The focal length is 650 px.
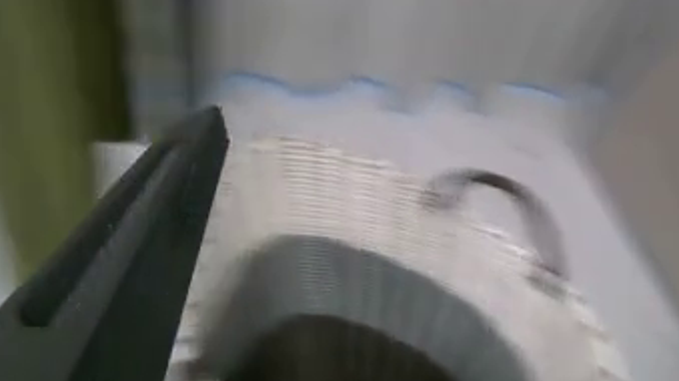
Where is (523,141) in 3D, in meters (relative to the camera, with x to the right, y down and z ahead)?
(0.438, -0.118, 1.492)

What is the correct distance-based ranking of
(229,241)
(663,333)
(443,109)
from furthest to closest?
(443,109) → (663,333) → (229,241)

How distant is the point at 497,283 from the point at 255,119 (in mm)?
767

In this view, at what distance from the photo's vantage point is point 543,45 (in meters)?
1.434

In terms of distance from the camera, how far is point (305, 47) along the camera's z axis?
135.0 cm

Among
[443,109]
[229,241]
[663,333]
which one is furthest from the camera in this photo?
[443,109]

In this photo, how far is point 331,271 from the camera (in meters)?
0.857

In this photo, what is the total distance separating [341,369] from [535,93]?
0.939 metres

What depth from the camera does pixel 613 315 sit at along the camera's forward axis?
1.219 metres

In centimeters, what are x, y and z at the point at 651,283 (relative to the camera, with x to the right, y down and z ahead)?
(64.8, 19.4, 128.9)

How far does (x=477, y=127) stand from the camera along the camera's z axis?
1493mm

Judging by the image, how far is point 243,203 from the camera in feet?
2.426

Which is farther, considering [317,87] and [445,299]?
[317,87]

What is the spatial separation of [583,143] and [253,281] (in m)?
1.001

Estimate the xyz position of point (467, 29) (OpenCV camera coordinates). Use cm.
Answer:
(27.6, -34.9, 135.2)

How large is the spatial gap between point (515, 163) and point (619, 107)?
0.889ft

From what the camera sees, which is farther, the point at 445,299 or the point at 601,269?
the point at 601,269

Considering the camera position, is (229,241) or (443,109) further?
(443,109)

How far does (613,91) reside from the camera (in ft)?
4.649

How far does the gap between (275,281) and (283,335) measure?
0.104 metres

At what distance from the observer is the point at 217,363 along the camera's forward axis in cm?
81.3

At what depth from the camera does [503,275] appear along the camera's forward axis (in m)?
0.705

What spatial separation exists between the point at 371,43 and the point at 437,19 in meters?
0.156
